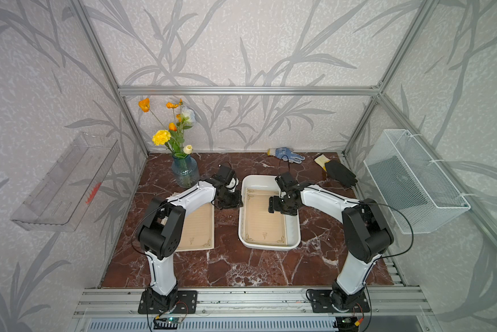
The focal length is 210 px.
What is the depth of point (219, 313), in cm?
73.7
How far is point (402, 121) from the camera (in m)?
0.824
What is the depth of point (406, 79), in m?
0.838
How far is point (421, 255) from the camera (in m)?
0.779
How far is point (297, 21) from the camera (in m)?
0.776
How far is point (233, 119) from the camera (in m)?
1.112
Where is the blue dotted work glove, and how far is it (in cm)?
(282, 153), 120.3 cm
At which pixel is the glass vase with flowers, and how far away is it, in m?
(186, 172), 0.998 m
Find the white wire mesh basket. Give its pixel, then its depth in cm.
(431, 204), 59.8 cm
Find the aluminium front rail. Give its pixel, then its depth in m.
(90, 302), 0.766 m
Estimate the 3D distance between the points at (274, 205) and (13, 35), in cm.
92.8
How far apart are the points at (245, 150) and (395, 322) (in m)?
0.976
